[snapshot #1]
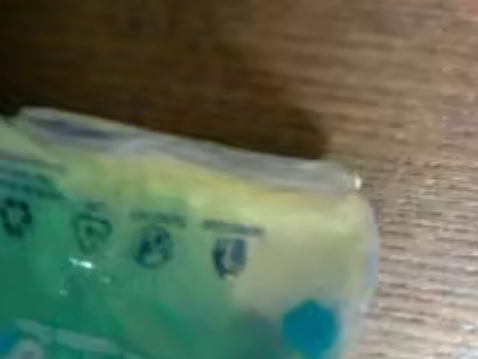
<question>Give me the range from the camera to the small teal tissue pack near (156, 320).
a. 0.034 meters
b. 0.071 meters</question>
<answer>b.</answer>
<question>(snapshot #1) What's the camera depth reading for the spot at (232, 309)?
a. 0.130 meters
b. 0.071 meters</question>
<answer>b.</answer>
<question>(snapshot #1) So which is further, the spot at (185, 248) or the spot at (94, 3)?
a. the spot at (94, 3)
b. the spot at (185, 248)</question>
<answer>a.</answer>
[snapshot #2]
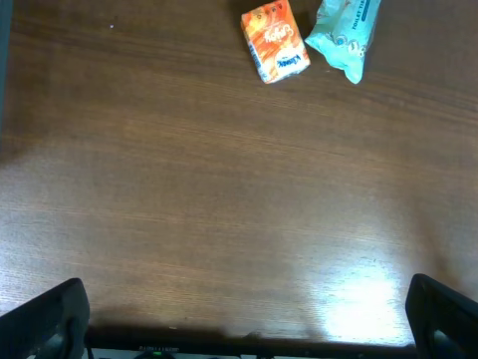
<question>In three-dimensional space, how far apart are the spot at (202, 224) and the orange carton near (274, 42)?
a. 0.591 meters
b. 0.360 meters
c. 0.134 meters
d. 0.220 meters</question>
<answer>d.</answer>
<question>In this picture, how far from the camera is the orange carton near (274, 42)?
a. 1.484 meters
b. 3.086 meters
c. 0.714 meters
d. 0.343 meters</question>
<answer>d.</answer>
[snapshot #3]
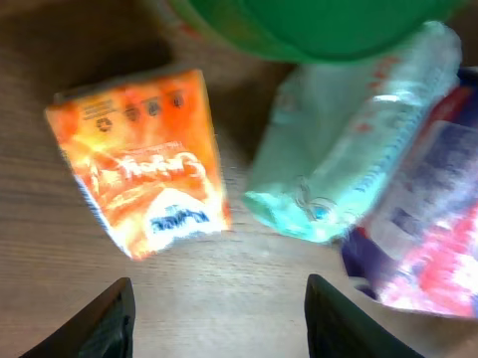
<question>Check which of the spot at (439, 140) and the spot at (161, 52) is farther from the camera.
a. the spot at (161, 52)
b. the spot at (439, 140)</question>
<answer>b.</answer>
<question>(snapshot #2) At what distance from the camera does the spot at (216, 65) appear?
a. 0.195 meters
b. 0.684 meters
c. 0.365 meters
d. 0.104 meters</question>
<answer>c.</answer>
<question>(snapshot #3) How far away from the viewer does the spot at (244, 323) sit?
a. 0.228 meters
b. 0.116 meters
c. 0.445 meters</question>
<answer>a.</answer>
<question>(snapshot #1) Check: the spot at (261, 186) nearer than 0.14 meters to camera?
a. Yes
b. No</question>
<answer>a.</answer>
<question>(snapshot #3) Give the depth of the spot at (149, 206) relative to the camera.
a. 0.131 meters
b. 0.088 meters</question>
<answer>a.</answer>
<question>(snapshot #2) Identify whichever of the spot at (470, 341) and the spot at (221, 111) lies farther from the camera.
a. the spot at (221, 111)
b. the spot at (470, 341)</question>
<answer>a.</answer>
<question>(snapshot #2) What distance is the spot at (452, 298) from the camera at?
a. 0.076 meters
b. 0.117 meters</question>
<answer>a.</answer>
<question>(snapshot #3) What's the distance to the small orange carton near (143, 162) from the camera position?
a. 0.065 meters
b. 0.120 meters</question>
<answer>b.</answer>
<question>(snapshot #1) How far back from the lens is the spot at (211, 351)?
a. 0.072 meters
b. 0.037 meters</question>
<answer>a.</answer>
